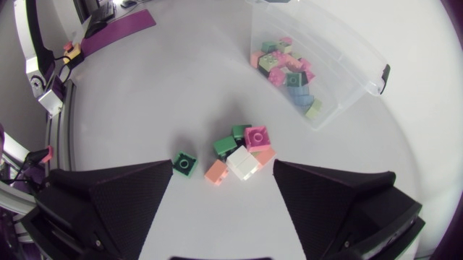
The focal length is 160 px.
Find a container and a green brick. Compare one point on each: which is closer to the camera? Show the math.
Container: at (349, 68), depth ≈ 15.9 cm
Green brick: at (185, 162), depth ≈ 24.4 cm
Comparison: 15.9 < 24.4
Answer: container
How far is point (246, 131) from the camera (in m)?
0.24
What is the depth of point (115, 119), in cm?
28.7
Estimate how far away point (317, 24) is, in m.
0.30
